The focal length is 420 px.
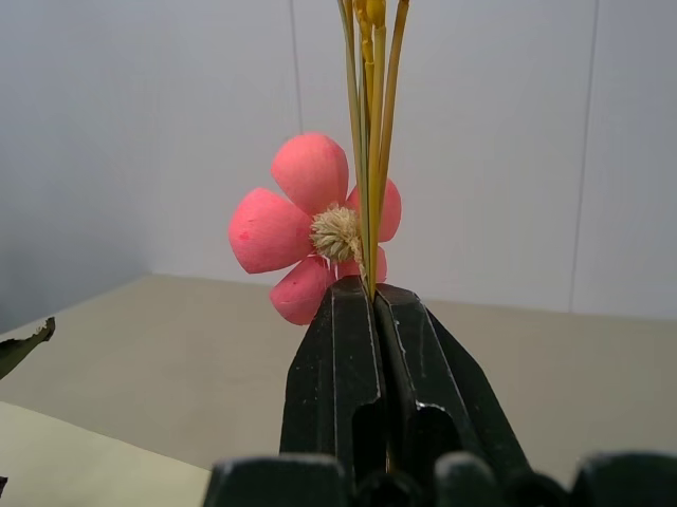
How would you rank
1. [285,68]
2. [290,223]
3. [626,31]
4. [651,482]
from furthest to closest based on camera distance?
[285,68] > [626,31] > [290,223] > [651,482]

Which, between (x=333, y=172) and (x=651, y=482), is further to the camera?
(x=333, y=172)

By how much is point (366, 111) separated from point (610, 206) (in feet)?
1.726

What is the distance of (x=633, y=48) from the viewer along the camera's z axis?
44.1 centimetres

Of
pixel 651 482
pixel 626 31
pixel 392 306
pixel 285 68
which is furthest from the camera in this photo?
pixel 285 68

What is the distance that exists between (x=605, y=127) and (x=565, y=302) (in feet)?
0.747

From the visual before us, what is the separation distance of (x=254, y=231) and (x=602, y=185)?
529 mm

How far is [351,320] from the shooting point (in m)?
0.074

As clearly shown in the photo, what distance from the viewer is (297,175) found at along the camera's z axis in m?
0.104

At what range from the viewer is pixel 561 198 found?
519 mm

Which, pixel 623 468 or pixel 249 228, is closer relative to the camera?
pixel 623 468

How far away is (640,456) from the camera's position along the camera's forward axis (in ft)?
0.151

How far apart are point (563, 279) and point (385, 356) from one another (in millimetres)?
566

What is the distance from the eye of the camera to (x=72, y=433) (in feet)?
1.332

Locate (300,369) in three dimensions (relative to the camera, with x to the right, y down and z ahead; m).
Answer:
(-0.005, 0.018, 0.065)

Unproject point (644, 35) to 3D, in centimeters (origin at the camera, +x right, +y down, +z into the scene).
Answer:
(32.2, -22.7, 43.4)

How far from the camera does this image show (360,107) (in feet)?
0.303

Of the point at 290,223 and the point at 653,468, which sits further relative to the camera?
the point at 290,223

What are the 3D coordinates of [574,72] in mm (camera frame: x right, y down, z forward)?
(269, -203, 466)

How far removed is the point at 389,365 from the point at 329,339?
1.1 cm

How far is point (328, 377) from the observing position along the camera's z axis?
6.1 cm

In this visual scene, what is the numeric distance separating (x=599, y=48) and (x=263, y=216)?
511 millimetres

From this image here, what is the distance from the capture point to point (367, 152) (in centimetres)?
9.6
